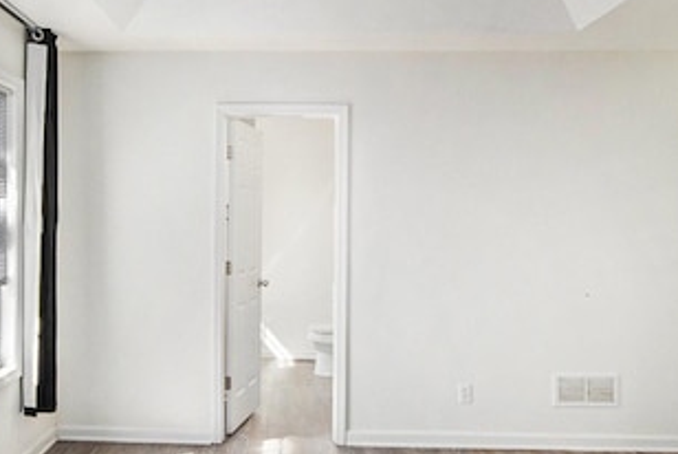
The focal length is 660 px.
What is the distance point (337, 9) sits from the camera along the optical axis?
138 inches

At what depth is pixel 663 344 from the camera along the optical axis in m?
4.19

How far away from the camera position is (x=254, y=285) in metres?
4.54

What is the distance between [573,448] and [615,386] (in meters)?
0.45

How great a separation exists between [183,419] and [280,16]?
8.04 ft

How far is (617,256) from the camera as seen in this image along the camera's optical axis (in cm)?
417

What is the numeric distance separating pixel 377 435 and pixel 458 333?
2.61 ft

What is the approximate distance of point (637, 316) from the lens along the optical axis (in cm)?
418

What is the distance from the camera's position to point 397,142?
161 inches

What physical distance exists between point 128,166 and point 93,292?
2.65 feet

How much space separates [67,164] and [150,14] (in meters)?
1.12

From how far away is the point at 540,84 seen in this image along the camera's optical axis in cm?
414

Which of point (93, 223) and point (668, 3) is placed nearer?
point (668, 3)

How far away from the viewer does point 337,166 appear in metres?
4.09

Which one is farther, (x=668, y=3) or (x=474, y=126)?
(x=474, y=126)

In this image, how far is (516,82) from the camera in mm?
4131

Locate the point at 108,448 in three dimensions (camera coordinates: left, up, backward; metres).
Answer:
(1.40, -1.33, -3.87)

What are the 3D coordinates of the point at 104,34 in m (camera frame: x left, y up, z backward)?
(1.31, 1.07, -3.55)

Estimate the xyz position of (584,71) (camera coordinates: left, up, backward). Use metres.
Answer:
(-1.48, 0.95, -4.15)

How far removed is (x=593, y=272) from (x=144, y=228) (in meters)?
2.77
